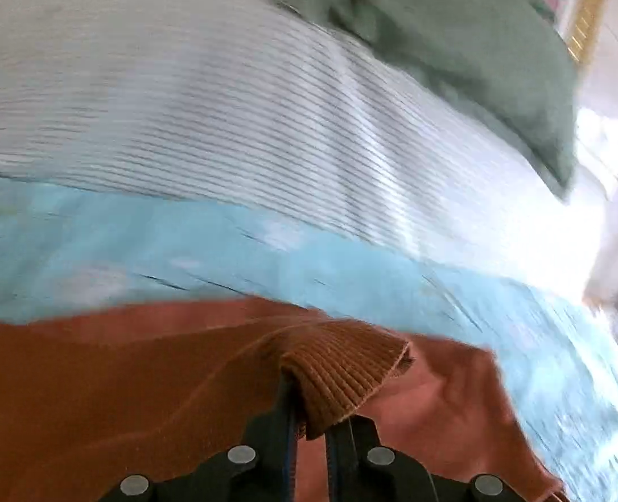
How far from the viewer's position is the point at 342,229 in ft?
1.68

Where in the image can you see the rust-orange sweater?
(101, 398)

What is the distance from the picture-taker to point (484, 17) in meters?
0.38

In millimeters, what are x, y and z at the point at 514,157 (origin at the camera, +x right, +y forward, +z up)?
(364, 541, 178)

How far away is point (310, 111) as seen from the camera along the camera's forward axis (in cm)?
41.8

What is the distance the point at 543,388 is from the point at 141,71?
649 mm

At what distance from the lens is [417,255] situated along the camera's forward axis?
1.807ft

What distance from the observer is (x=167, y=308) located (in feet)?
0.98

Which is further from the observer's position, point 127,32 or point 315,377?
point 127,32

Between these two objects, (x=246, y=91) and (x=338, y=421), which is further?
(x=246, y=91)

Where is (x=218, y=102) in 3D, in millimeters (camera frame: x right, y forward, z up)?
(-107, 387, 181)

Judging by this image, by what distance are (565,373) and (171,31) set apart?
712 mm

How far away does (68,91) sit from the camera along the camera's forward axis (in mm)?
330

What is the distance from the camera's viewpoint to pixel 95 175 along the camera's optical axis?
396 millimetres

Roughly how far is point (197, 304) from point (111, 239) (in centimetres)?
13.7

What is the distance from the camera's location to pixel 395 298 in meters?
0.44

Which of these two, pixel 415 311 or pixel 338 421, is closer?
pixel 338 421

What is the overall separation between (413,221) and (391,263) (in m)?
0.08
